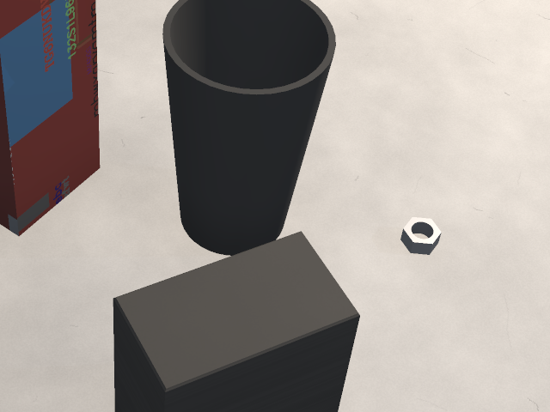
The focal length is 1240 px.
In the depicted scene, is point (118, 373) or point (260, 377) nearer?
point (260, 377)

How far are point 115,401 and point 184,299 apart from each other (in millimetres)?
74

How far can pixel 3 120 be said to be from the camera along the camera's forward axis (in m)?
0.524

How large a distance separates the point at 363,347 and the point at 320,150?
12.3cm

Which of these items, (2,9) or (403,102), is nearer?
(2,9)

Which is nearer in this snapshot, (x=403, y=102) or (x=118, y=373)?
(x=118, y=373)

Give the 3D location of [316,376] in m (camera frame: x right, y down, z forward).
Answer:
(0.016, 0.066, 0.479)

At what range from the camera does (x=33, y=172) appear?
0.561m

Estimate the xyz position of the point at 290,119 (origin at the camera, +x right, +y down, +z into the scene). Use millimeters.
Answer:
(7, -36, 512)

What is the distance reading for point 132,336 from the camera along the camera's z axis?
0.447 metres

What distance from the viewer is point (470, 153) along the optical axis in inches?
25.33

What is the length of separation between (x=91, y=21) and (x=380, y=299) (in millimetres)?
182

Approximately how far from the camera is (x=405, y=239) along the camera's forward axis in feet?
1.950

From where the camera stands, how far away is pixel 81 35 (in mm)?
538

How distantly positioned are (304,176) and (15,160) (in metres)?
0.151

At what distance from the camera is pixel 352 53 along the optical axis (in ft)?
2.255

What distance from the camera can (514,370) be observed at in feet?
1.817
